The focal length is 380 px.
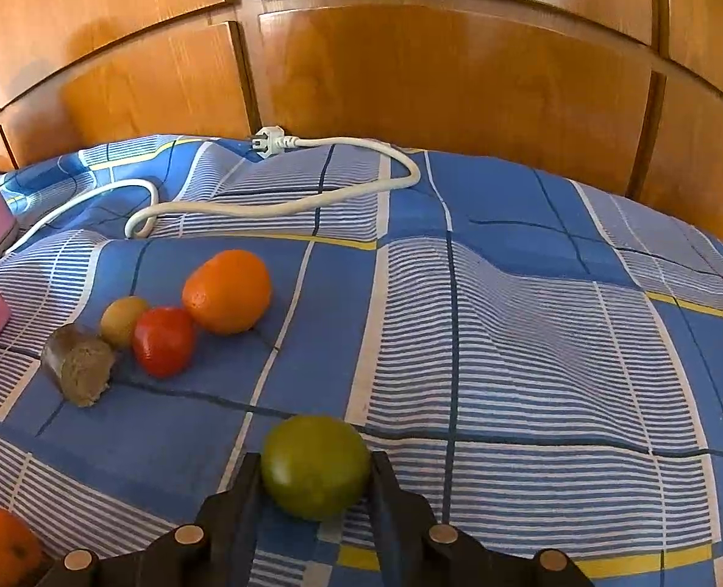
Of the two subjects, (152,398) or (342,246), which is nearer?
(152,398)

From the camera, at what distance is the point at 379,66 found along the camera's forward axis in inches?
11.40

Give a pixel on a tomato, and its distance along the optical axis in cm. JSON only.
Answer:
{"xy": [164, 340], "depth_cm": 13.7}

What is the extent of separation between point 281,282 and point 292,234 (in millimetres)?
42

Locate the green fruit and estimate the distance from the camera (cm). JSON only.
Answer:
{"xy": [314, 474], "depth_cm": 9.1}

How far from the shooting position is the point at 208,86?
30.7 centimetres

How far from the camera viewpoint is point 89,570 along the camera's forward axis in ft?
0.148

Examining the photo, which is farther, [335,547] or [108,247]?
[108,247]

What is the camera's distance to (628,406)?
0.130m

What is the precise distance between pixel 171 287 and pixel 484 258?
6.63 inches

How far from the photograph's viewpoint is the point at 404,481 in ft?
0.361

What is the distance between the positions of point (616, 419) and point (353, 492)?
0.116 m

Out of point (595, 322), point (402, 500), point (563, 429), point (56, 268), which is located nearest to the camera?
point (402, 500)

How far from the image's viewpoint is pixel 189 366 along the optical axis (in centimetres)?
14.7

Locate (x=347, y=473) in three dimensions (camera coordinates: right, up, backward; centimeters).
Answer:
(-0.3, -4.8, -9.3)

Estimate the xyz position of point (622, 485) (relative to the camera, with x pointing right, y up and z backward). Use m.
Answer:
(0.103, -0.065, -0.103)

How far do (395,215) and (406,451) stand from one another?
0.450 feet

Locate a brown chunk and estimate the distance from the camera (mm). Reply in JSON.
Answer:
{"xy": [78, 369], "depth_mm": 121}

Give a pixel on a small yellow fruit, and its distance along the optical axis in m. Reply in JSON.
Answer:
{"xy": [122, 320], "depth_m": 0.142}

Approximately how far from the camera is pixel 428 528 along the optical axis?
0.076 m

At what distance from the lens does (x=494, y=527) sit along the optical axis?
0.315 ft
